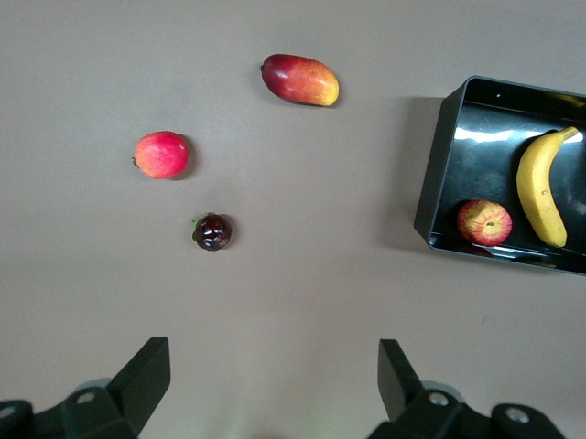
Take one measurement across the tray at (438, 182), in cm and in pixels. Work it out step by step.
Physical size ≈ 27.7 cm
Opposite edges: (498, 258), (528, 86)
Size in the image = √((528 − 498)² + (258 − 86)²) = 175 px
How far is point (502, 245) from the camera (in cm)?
60.7
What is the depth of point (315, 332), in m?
0.645
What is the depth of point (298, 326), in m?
0.644
